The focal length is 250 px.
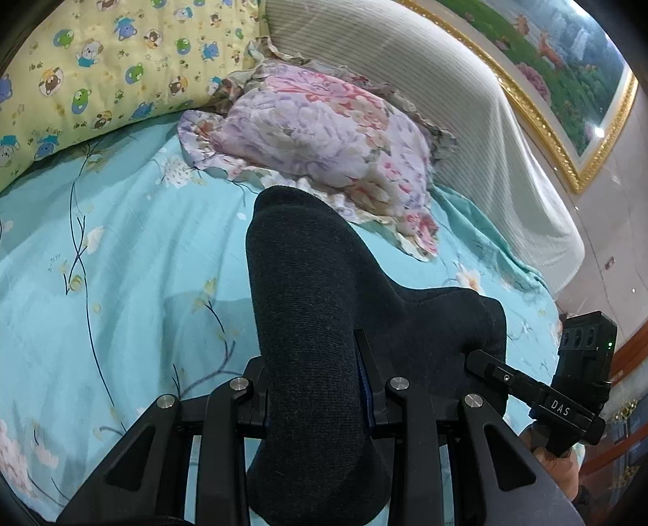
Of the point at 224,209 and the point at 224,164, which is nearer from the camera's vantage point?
the point at 224,209

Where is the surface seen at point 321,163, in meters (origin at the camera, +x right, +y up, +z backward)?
(0.004, 0.153, -0.329)

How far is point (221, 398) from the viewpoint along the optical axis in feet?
0.23

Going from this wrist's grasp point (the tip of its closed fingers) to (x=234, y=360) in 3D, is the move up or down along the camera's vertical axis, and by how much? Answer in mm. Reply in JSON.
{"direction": "down", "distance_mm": 33}

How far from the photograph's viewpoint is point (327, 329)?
0.309 ft

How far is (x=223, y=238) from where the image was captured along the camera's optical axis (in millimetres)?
233

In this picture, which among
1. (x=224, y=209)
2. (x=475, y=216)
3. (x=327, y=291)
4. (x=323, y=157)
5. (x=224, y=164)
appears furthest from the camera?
(x=475, y=216)

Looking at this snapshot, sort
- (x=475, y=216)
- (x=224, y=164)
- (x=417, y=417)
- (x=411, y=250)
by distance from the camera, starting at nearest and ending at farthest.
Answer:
(x=417, y=417) < (x=224, y=164) < (x=411, y=250) < (x=475, y=216)

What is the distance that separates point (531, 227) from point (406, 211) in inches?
20.58

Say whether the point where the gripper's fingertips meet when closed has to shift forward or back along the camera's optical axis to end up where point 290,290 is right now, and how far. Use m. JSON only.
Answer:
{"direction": "back", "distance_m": 0.033}

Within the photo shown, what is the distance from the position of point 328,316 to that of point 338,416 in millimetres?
40

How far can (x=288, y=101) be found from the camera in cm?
30.3

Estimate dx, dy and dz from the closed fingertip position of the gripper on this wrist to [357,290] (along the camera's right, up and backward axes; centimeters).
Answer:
(2.1, 2.5, -0.1)

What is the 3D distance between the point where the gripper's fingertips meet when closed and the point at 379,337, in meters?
0.04

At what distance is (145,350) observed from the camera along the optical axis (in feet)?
0.45

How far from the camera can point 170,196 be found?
0.732 feet

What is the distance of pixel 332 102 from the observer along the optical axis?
0.33m

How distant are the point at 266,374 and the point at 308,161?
31.0cm

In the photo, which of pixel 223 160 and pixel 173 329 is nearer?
pixel 173 329

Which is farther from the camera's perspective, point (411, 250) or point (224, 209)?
point (411, 250)

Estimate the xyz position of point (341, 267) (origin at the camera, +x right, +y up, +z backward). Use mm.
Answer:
(11, 2, -120)

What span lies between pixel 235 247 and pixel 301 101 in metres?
0.25

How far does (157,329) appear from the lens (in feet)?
0.49

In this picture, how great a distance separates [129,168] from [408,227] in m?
0.42

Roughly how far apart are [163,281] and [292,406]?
15.8 cm

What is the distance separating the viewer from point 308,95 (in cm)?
31.6

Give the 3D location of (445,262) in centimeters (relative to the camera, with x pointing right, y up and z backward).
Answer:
(23.9, 1.6, -43.0)
